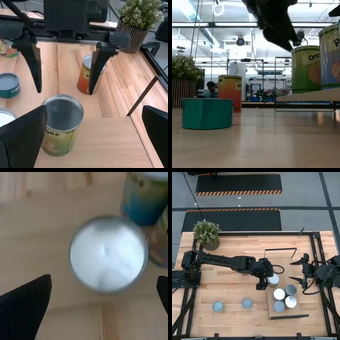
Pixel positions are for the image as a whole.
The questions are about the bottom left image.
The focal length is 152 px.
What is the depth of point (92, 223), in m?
0.139
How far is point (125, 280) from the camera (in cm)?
12.5
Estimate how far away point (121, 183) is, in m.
0.259
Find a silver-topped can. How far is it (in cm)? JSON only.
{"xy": [107, 253], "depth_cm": 13.1}
